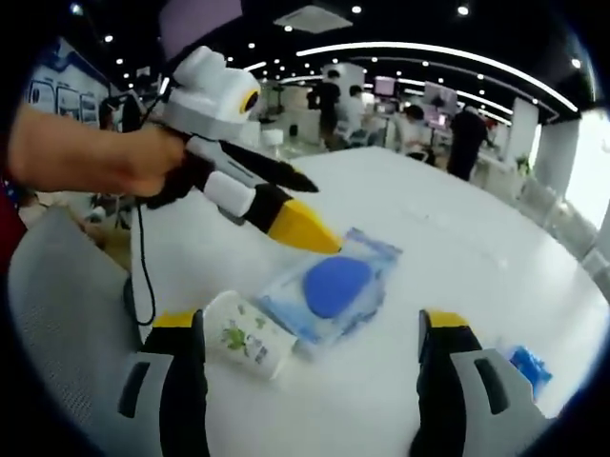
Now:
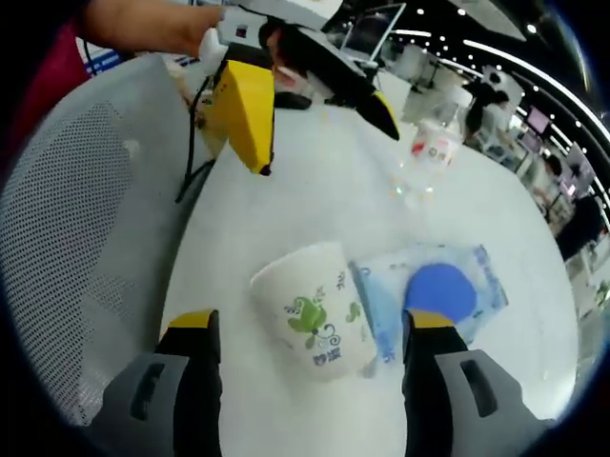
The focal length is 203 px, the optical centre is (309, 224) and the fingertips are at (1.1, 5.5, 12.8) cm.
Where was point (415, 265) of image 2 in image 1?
[301, 273]
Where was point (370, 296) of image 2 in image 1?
[274, 309]
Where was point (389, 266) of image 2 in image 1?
[281, 285]
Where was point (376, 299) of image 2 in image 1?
[284, 310]
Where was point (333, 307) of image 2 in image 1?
[245, 325]
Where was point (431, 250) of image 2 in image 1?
[310, 257]
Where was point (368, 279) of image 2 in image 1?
[270, 301]
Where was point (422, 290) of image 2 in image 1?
[316, 287]
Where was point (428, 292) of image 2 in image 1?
[321, 285]
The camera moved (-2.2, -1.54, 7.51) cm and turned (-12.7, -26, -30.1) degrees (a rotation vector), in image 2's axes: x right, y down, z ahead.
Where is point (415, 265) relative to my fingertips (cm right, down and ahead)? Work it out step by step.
Match in image 1: (301, 273)
Lens distortion: too large to triangulate
Estimated depth: about 19.2 cm
Right of the camera: about 11.3 cm
Down from the camera: about 4.4 cm
Offset = (right, down, depth) - fingertips = (11.3, 4.4, 19.2) - (1.1, 5.5, 12.8) = (10.2, -1.1, 6.4) cm
Between the fingers? no
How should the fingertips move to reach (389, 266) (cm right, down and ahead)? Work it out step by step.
Match in image 1: (281, 285)
Lens distortion: too large to triangulate
Estimated depth: about 18.6 cm
Right of the camera: about 7.9 cm
Down from the camera: about 4.1 cm
Offset = (right, down, depth) - fingertips = (7.9, 4.1, 18.6) - (1.1, 5.5, 12.8) = (6.8, -1.4, 5.8) cm
Between the fingers? no
